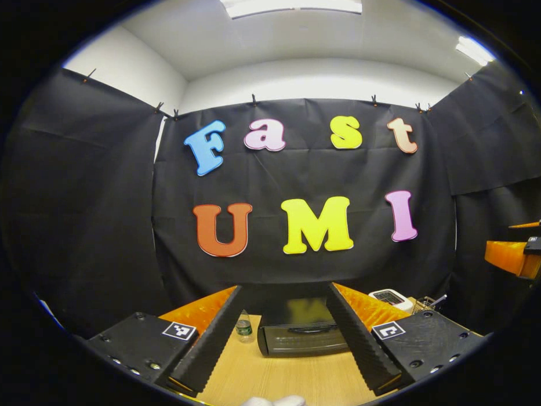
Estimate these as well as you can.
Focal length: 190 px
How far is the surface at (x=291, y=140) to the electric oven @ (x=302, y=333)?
Just about 924 mm.
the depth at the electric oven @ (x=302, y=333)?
The depth is 373 mm.
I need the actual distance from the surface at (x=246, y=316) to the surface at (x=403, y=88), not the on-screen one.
~1876 mm
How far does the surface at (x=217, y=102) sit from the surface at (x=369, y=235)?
1392 mm or so.
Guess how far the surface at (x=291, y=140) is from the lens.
Maybe 898 mm.
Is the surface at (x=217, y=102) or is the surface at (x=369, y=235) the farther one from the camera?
The more distant is the surface at (x=217, y=102).
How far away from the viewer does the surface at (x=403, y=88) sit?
Approximately 886 mm.
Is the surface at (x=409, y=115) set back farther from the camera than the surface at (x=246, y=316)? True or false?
true
